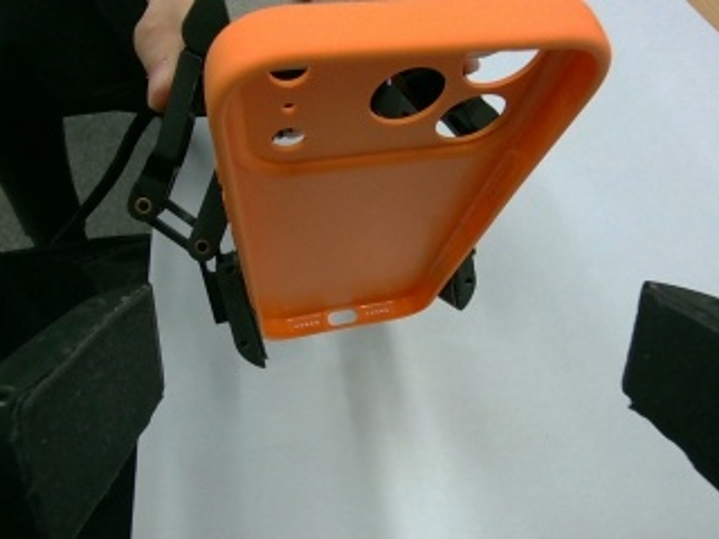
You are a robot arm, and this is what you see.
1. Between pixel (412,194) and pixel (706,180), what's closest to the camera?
Pixel (412,194)
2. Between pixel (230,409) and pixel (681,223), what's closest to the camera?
Pixel (230,409)
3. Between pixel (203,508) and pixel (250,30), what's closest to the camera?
Pixel (250,30)
